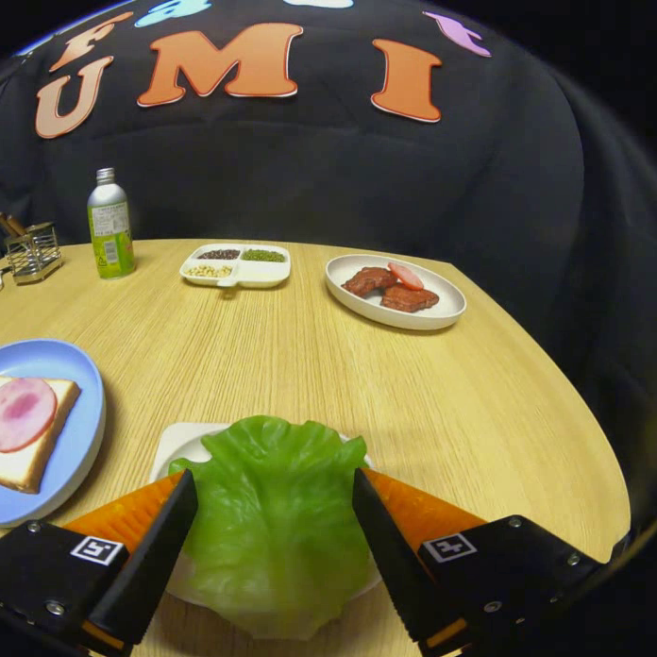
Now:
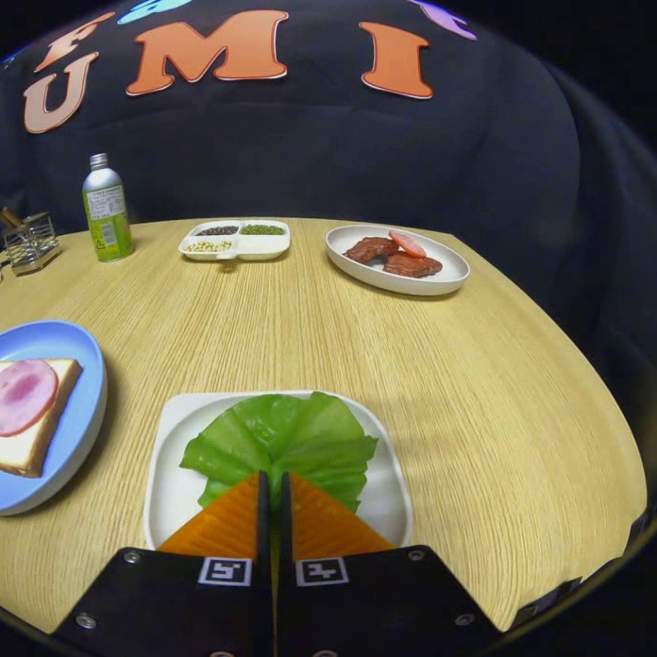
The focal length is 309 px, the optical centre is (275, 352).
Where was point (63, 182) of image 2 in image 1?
[70, 189]
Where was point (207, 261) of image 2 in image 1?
[207, 286]
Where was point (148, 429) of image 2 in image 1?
[145, 455]
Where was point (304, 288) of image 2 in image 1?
[302, 319]
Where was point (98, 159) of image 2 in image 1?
[105, 173]
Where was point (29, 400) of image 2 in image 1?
[28, 419]
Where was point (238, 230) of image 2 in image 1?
[239, 255]
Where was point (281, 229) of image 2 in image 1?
[282, 256]
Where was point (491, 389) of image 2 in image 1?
[479, 425]
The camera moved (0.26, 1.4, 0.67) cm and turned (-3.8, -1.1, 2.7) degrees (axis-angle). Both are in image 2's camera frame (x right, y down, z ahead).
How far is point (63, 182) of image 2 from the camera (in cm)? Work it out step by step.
In image 1: (70, 189)
Lens distortion: too large to triangulate
Depth ~ 56.4 cm
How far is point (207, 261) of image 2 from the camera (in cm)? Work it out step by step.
In image 1: (207, 286)
Lens distortion: too large to triangulate
Depth ~ 40.1 cm
